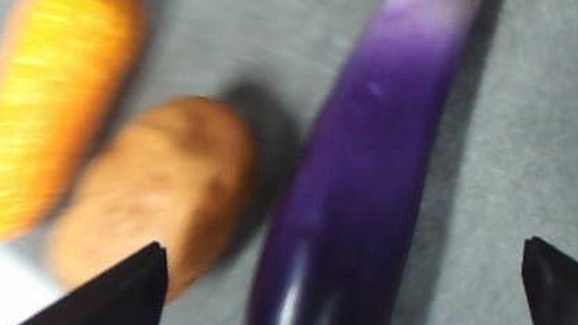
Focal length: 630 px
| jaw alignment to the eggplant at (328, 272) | 0.006 m to the left, then 0.043 m down |
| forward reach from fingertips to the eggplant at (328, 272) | 0.057 m |
